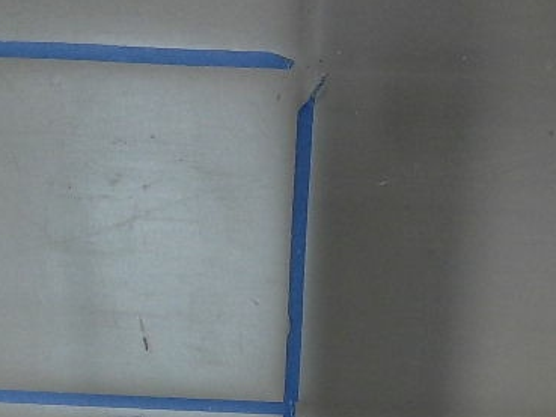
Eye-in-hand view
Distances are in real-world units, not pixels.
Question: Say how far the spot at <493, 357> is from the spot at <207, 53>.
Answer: 0.277 metres

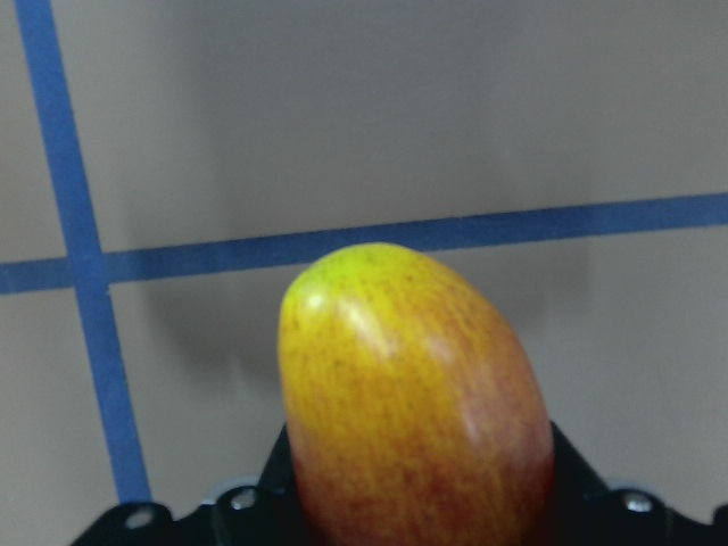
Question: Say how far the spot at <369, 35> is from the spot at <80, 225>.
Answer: 0.106 metres

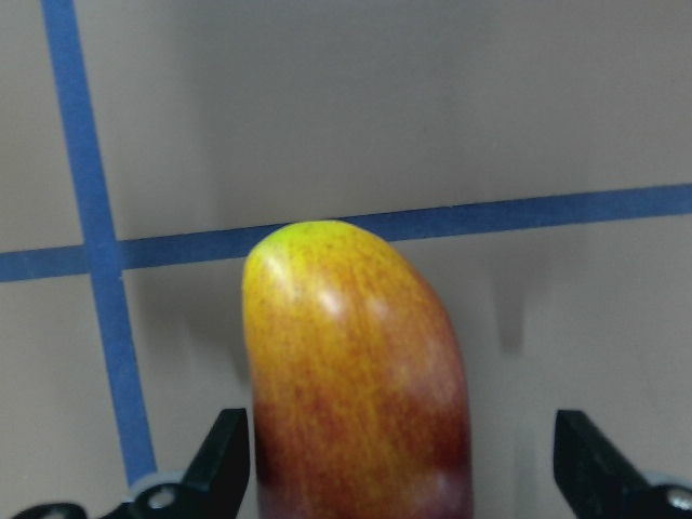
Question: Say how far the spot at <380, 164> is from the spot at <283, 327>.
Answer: 0.071 metres

